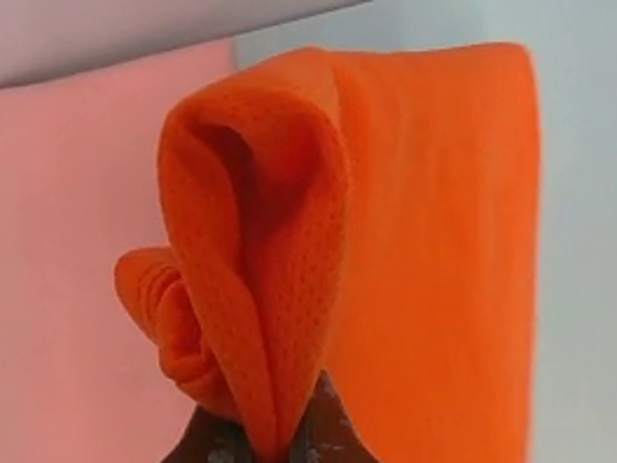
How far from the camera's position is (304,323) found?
0.356ft

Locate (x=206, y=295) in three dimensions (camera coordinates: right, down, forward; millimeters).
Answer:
(-12, 7, 106)

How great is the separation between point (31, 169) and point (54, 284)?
0.06 metres

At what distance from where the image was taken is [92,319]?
40.7 centimetres

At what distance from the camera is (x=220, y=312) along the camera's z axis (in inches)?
4.16

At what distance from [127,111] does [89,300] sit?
0.09m

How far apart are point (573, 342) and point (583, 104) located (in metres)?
0.10

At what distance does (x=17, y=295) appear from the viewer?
1.371 feet

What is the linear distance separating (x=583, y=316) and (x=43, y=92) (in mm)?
266

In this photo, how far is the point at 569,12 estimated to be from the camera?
40.5 cm

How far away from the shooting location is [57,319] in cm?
41.1

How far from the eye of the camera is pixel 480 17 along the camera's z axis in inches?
16.28

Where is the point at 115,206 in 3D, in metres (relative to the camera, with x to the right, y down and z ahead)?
(-0.088, -0.012, 0.415)

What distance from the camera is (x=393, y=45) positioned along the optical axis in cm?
42.0

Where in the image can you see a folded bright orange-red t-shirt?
(431,256)
